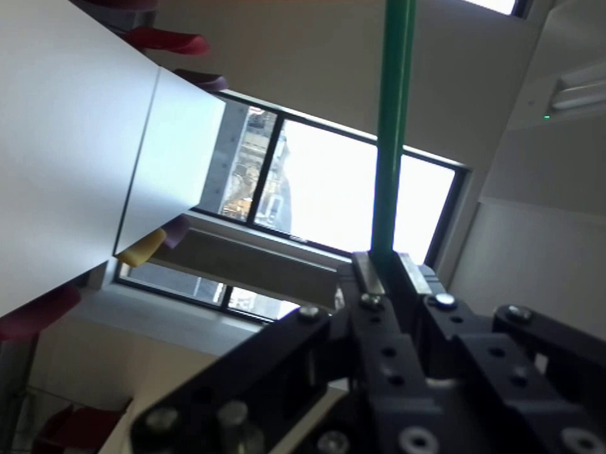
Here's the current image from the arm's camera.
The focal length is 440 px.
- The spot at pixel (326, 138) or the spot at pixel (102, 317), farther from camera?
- The spot at pixel (326, 138)
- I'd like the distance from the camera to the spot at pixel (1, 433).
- 2.99m
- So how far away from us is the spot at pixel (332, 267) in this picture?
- 3.70m
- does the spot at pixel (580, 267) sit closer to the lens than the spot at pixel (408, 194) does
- Yep
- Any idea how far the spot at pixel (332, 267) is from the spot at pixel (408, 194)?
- 0.93m
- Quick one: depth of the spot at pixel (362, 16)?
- 3.47m
